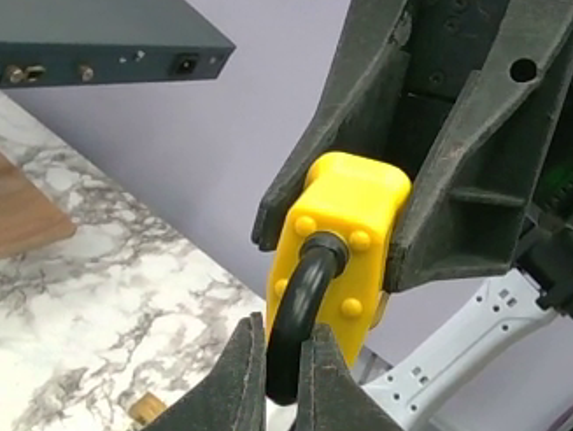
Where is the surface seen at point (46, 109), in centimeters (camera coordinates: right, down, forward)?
(-35.0, -15.4, 102.8)

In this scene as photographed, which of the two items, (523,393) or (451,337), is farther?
(523,393)

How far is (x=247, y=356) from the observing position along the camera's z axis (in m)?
0.12

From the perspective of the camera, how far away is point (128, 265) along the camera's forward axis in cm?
86.2

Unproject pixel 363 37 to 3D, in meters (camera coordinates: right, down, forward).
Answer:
(0.024, -0.055, 0.217)

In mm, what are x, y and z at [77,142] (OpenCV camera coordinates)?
(-305, -106, 1029)

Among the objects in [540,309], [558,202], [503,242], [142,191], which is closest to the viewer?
[503,242]

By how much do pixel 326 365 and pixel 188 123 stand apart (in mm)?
871

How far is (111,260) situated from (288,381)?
0.78 m

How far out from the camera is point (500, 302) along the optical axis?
595 mm

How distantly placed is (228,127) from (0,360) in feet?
1.41

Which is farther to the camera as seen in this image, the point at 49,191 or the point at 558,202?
the point at 49,191

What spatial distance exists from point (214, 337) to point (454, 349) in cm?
33.8

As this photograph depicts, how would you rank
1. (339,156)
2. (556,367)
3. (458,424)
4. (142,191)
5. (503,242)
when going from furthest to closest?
(142,191), (458,424), (556,367), (503,242), (339,156)

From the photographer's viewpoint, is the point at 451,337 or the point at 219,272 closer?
the point at 451,337

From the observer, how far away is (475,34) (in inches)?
8.94

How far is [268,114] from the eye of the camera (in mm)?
916

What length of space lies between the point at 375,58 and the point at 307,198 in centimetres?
6.8

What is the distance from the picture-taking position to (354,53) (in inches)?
8.41

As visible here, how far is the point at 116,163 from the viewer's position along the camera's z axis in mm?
1018

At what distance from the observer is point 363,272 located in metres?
0.16

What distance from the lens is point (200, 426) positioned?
88 millimetres

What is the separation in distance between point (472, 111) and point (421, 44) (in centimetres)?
5.3
